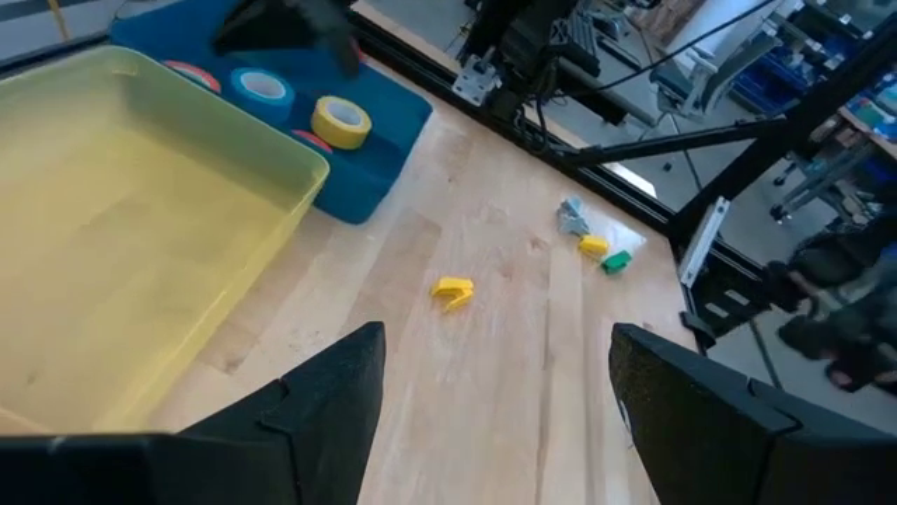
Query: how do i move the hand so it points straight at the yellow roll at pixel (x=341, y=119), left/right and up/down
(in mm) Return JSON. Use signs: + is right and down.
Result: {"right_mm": -131, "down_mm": -28}
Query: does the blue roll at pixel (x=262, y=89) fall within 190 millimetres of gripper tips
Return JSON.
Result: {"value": false}
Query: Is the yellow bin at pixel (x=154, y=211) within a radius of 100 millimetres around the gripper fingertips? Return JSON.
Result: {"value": false}
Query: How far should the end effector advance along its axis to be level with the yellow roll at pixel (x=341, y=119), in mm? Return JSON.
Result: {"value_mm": 413}
